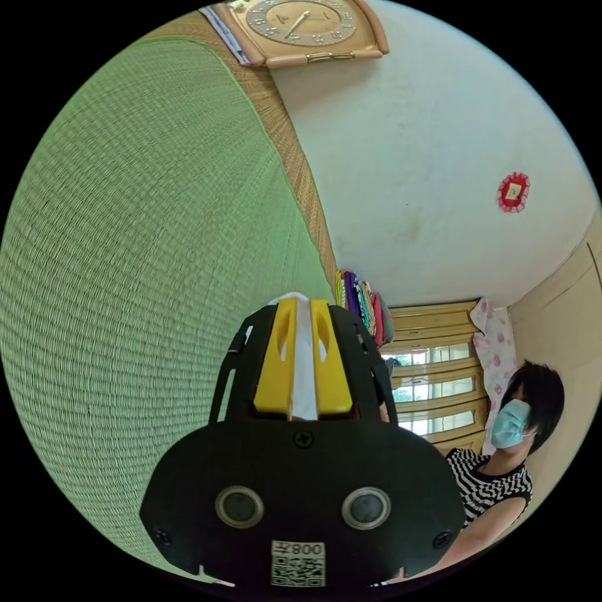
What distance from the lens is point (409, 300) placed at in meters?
1.699

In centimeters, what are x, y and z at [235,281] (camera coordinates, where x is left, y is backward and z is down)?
(8.5, -21.1, -3.1)

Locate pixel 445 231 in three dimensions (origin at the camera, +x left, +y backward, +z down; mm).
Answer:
(-835, -777, -436)

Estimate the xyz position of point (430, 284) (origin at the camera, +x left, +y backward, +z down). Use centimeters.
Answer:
(-116.0, -135.3, -19.9)

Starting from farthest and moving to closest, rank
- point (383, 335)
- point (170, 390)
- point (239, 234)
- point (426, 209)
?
point (383, 335) > point (426, 209) > point (239, 234) > point (170, 390)

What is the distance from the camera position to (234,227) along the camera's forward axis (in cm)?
20.7

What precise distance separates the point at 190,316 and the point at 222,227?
112mm

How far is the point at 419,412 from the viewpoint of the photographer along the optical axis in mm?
1415

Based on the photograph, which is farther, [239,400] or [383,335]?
[383,335]

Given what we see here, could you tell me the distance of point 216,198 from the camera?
171mm

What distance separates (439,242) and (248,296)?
1.190 metres

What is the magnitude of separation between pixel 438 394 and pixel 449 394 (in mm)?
140

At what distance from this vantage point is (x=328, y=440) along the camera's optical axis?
0.046 metres

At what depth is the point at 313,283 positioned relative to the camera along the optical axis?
560 mm

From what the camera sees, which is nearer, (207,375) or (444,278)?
(207,375)

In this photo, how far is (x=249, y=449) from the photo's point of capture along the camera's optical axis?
0.043 m

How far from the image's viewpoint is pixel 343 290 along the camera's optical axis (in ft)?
3.748

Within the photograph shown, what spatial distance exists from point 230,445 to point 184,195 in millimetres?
199

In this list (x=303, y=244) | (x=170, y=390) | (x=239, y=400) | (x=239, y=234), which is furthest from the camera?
(x=303, y=244)

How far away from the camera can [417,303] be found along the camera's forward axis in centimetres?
174.9

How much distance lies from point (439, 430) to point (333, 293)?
191.3 cm

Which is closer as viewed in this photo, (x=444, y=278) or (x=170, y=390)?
(x=170, y=390)

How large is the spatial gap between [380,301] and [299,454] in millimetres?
1560
